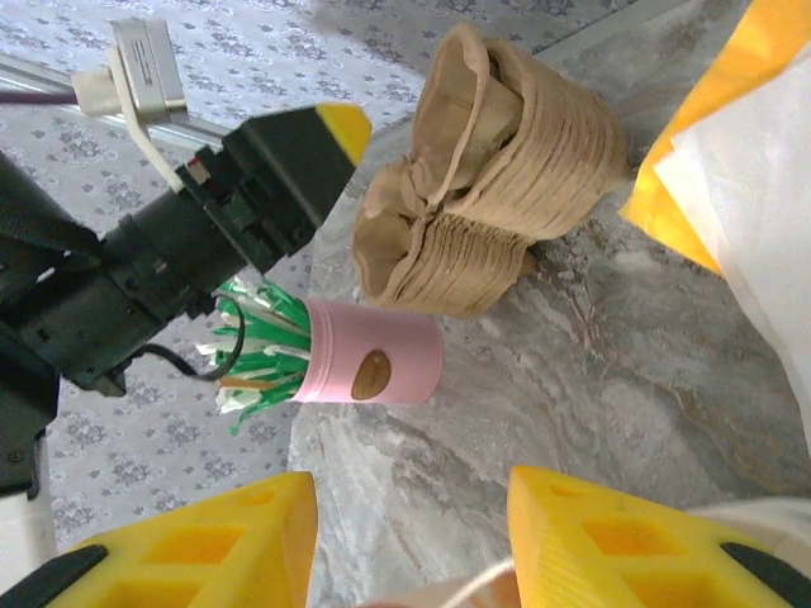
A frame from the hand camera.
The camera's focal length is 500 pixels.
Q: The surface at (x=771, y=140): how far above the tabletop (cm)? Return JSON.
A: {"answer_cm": 6.8}
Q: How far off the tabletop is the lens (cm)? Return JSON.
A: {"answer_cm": 35.1}
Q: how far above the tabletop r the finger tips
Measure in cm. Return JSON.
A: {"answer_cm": 29.1}
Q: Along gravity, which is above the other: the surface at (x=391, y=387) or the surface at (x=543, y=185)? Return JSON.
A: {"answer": "surface at (x=543, y=185)"}
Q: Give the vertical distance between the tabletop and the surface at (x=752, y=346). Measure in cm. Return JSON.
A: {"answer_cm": 0.0}
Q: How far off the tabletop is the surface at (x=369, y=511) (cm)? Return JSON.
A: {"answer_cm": 0.0}
